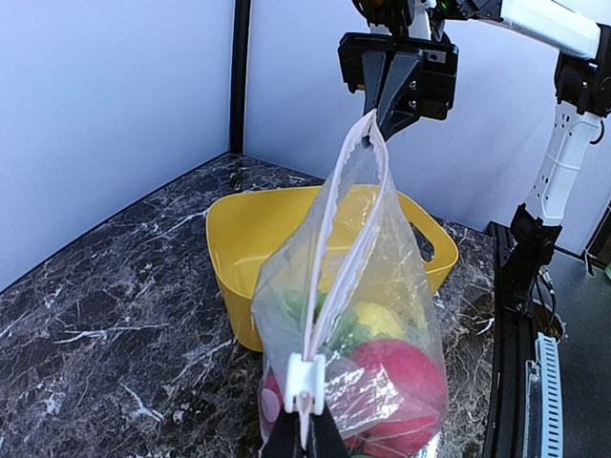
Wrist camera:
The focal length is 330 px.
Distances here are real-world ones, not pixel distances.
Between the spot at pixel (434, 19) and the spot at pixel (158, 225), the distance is 54.1 cm.
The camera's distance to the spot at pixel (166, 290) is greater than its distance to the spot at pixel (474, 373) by 7.9 cm.
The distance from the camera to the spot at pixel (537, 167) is 61.0 cm.
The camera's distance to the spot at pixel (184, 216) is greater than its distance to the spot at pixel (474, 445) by 52.9 cm.
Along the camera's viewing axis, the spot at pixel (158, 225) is 57.1 cm out.
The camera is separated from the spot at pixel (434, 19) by 25.8 cm.
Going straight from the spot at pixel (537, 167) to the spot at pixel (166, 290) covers 79.8 cm.
